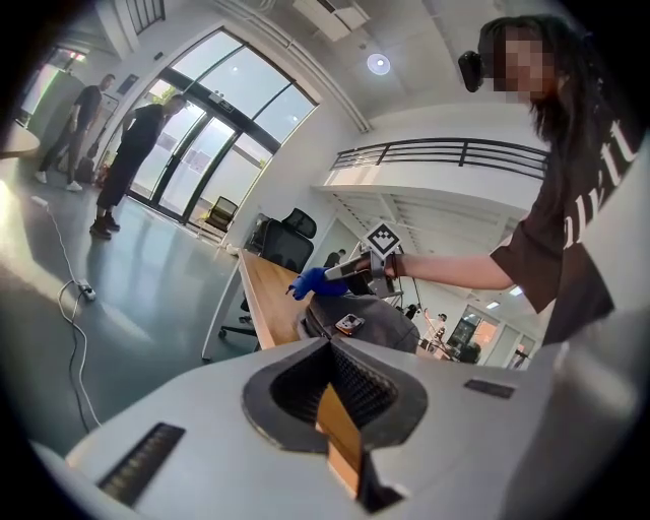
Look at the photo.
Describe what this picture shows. A fisheye view of a bright, high-ceilinged room shows a person with dark hair reaching over a dark item by a wooden table with a blue-gloved hand, while two people stand near large glass doors on the left.
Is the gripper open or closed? I can't tell for sure whether the gripper is open or closed from this view.
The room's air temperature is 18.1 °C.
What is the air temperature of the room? The air temperature of the room is 18.1 °C.
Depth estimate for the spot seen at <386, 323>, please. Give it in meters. Around 0.4 m
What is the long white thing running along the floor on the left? It is a white cable lying on the floor.
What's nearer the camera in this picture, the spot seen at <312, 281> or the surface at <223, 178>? The spot seen at <312, 281>
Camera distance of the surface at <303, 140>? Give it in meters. Around 3.2 m
